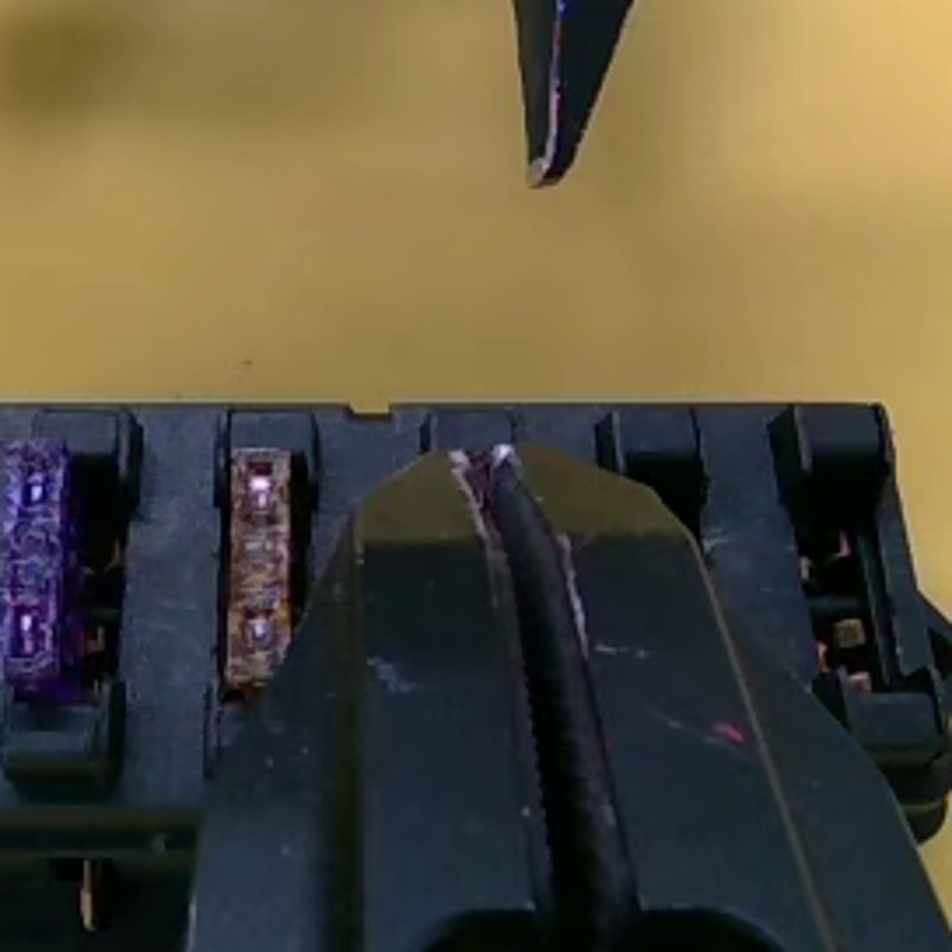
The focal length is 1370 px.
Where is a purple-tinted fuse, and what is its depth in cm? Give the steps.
Pixel: (40, 628)
Endpoints: (25, 441), (46, 703)
Apparent size = sqrt((46 - 25)^2 + (703 - 441)^2) = 263 px
True size ≈ 2.1 cm
Depth = focal length * true size / apparent size = 1370 * 2.1 / 263 = 10.9 cm
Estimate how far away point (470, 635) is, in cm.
7.0
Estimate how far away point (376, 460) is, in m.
0.119
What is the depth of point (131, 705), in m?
0.106
